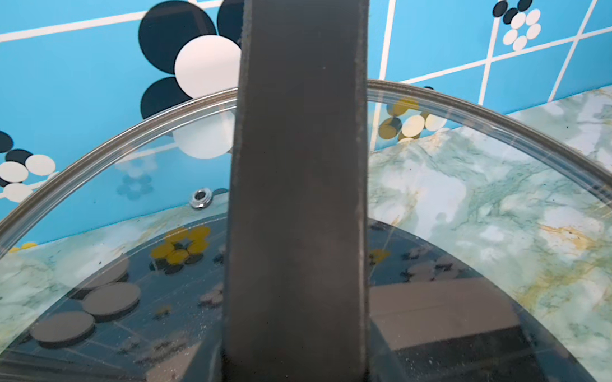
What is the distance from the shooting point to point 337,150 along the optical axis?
0.314 ft

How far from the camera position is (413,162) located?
385mm

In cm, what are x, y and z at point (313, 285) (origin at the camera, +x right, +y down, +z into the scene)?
(0.1, 1.9, 9.1)

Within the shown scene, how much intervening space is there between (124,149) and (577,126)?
1.392ft

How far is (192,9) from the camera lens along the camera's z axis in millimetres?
250

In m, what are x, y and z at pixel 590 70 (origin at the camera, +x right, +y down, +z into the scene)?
(0.307, -0.123, 0.409)

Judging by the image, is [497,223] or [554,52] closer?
[497,223]

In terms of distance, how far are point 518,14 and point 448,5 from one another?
0.076 m

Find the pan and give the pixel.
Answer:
(457, 363)

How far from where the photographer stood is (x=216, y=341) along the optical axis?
0.088 meters

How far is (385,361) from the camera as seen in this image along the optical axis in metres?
0.085

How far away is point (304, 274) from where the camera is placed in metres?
0.091

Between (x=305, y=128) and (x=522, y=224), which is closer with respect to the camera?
(x=305, y=128)

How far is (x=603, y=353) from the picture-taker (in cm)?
26.9

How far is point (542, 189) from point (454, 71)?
4.91 inches

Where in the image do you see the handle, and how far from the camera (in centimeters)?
(303, 159), 9.6 centimeters

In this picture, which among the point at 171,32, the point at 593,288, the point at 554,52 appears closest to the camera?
the point at 171,32

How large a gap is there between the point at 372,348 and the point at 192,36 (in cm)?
24.5

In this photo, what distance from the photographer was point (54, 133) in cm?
28.0
